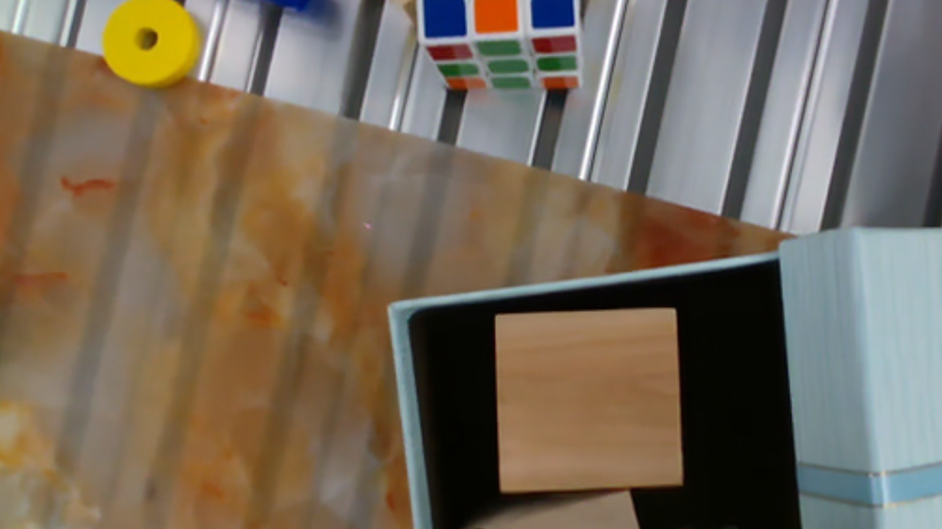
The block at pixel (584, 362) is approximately 2 in in width.
